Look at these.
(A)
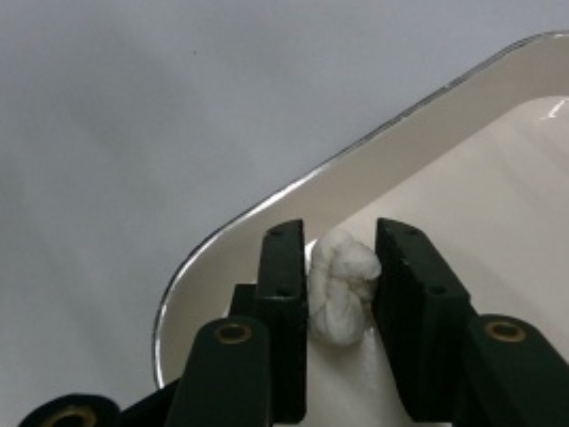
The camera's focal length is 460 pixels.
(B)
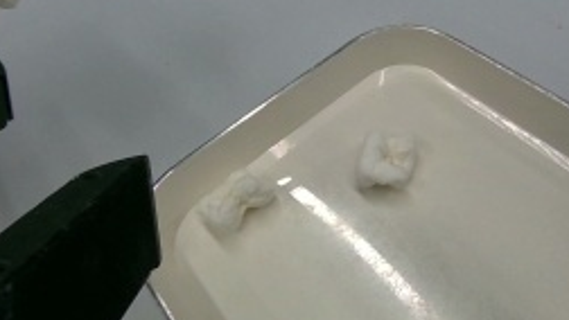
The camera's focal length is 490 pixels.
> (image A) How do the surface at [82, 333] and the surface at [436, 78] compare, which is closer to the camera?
surface at [82, 333]
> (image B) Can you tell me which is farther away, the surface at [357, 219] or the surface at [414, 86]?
surface at [414, 86]
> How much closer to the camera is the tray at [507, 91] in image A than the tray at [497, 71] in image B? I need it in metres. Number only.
0.048
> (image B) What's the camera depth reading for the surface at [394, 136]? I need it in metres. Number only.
0.179
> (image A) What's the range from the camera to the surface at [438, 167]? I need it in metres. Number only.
0.130
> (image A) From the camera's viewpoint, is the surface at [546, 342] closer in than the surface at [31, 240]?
yes
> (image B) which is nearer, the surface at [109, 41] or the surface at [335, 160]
surface at [335, 160]
